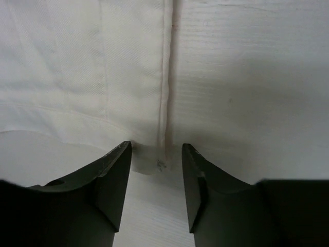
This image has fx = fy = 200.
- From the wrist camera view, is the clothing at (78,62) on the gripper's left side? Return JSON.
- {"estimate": true}
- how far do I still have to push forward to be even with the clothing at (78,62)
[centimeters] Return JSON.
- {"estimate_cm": 4.7}
